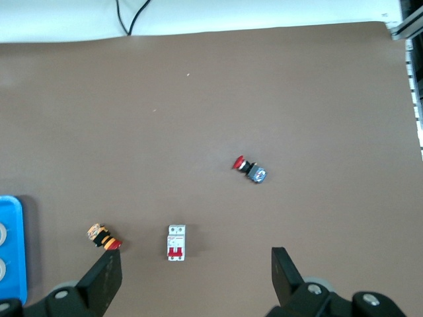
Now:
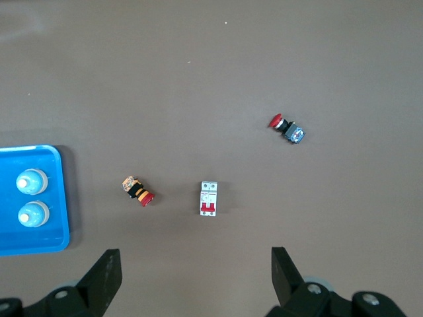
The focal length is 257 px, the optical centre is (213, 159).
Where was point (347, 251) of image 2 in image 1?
hidden
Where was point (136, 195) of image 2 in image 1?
[102, 244]
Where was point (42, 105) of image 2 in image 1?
[6, 156]
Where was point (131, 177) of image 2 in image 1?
[97, 225]
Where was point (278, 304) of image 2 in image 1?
on the gripper
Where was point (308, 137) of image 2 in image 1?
[270, 177]
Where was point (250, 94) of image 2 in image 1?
[213, 139]
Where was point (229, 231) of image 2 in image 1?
[199, 275]
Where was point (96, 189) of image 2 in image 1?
[60, 239]
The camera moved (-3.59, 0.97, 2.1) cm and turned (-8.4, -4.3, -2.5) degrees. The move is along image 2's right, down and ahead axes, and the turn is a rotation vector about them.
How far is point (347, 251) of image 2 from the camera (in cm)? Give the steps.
Match in image 1: hidden, so can't triangulate
Depth ≈ 62.7 cm
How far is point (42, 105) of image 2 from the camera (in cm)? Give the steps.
Match in image 1: (6, 156)
Lens distortion: small
With the camera's turn undone = (6, 156) rotated by (8.4, 4.3, 2.5) degrees = (34, 111)
Parallax in x = 34 - 42 = -8 px, too small to triangulate
Depth ≈ 62.8 cm
